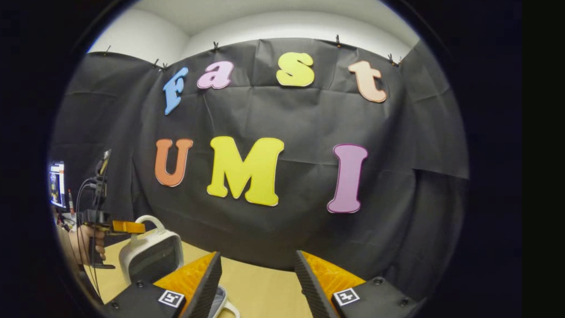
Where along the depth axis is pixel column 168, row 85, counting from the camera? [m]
Roughly 0.988 m.
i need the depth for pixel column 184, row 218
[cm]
Close to 82.5 cm.
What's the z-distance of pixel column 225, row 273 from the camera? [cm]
Maybe 58.2 cm.
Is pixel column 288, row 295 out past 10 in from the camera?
Yep
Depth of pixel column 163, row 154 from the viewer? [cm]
Maybe 90.8 cm.
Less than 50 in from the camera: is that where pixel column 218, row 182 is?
Yep
